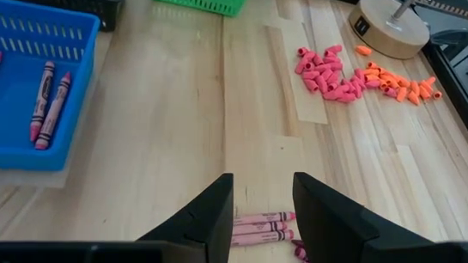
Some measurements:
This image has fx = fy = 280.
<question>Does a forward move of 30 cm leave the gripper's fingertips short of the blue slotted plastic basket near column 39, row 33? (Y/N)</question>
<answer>N</answer>
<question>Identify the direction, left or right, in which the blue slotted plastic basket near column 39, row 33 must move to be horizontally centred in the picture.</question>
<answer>right</answer>
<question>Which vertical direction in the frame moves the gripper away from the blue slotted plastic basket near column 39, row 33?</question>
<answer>down</answer>
